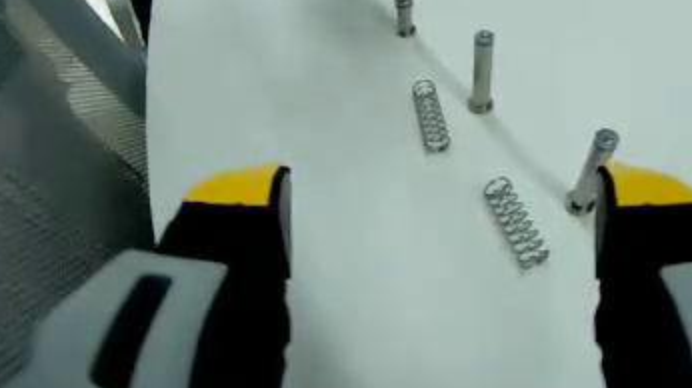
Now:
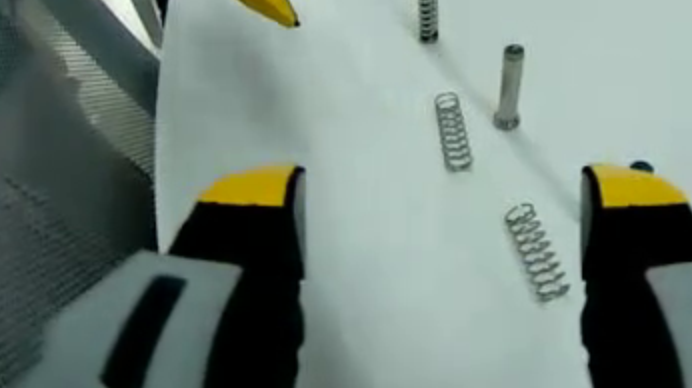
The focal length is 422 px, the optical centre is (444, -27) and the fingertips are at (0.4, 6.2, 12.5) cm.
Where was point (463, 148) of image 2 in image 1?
[441, 131]
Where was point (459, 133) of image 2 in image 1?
[436, 117]
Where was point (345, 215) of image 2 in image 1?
[330, 199]
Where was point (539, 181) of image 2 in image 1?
[513, 158]
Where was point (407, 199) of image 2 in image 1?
[388, 182]
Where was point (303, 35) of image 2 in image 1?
[284, 32]
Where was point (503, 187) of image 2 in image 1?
[479, 165]
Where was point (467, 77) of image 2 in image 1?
[442, 65]
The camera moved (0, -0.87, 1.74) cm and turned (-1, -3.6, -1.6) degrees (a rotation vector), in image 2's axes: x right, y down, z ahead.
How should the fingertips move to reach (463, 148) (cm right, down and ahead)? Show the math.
In image 1: (441, 131)
Lens distortion: too large to triangulate
Estimated depth ≈ 22.3 cm
Right of the camera ≈ 1.0 cm
Down from the camera ≈ 9.9 cm
From the fingertips = (right, down, depth) - fingertips = (1.0, 9.9, 22.3) - (0.4, 6.2, 12.5) = (0.6, 3.7, 9.8) cm
Between the fingers? no
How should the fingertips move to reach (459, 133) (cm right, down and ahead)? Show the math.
In image 1: (436, 117)
Lens distortion: too large to triangulate
Estimated depth ≈ 23.2 cm
Right of the camera ≈ 0.8 cm
Down from the camera ≈ 9.3 cm
From the fingertips = (right, down, depth) - fingertips = (0.8, 9.3, 23.2) - (0.4, 6.2, 12.5) = (0.4, 3.1, 10.7) cm
Between the fingers? no
